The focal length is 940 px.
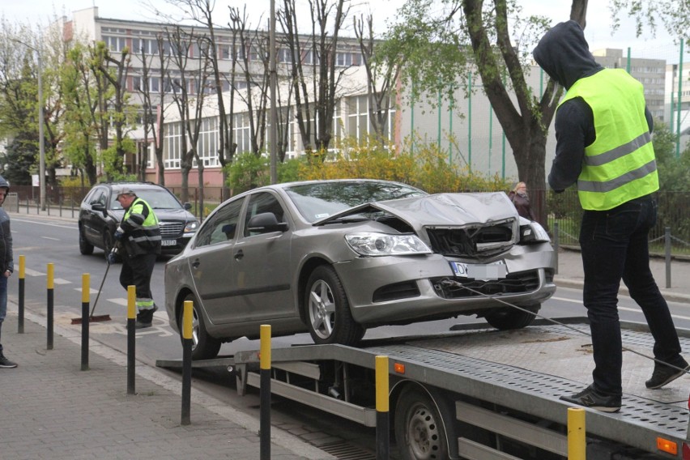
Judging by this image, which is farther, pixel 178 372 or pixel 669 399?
pixel 178 372

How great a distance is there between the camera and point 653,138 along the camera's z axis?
25.0 metres

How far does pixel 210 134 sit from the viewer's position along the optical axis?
7238 centimetres

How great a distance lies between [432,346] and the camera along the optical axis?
6.34m

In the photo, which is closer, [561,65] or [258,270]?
[561,65]

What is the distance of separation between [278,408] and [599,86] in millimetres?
4488

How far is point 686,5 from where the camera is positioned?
70.1 feet

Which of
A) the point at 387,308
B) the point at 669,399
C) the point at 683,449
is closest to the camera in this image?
the point at 683,449

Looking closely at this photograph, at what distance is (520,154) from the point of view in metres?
24.0

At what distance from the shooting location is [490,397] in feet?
15.6

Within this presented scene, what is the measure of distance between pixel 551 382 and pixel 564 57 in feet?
5.49

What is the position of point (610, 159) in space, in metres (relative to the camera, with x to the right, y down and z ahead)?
(1.29, -0.34, 4.57)

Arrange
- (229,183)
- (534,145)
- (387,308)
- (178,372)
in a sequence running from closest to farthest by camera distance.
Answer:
(387,308) < (178,372) < (534,145) < (229,183)

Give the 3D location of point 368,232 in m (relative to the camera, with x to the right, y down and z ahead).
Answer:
(0.17, 0.01, 6.62)

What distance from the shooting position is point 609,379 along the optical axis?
4.37 meters

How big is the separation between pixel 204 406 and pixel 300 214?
1754 mm

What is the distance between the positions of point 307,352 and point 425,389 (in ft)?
4.73

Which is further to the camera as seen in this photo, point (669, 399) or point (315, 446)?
point (315, 446)

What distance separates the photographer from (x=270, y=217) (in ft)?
24.1

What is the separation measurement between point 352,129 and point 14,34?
3378 cm

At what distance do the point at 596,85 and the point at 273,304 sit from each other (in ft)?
12.3

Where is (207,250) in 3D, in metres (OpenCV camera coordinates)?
(-1.29, 0.19, 8.84)

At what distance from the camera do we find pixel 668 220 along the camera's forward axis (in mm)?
21391
